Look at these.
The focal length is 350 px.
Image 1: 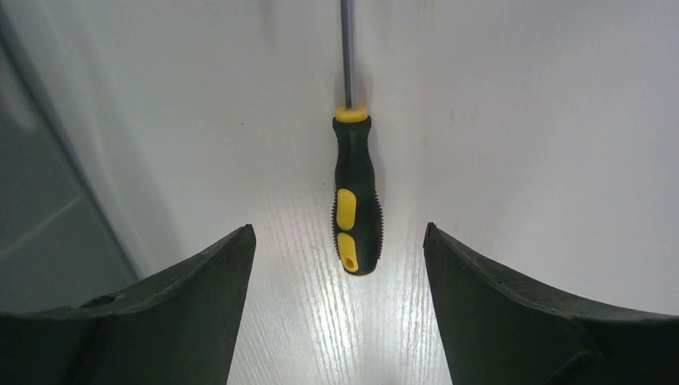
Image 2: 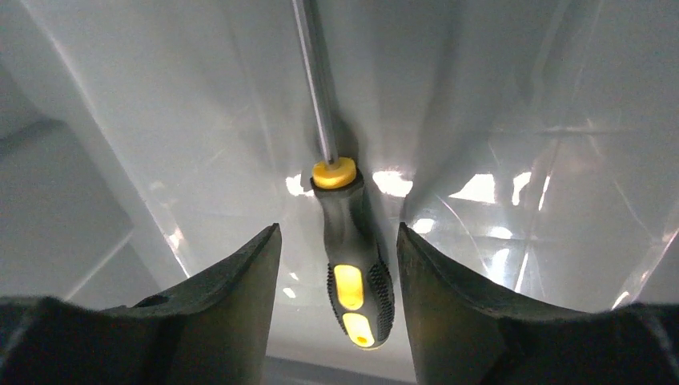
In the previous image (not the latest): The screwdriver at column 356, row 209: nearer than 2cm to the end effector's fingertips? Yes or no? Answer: No.
